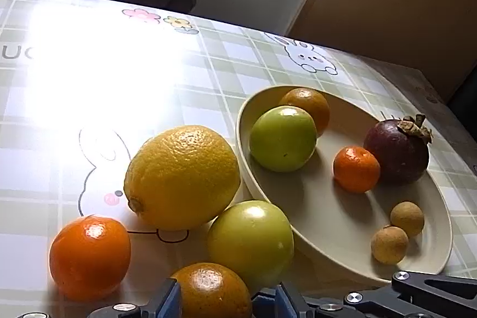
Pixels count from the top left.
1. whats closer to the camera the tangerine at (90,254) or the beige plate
tangerine
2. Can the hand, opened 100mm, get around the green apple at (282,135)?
Yes
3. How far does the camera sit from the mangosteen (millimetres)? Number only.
306
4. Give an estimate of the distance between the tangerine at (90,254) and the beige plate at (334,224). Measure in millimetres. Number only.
175
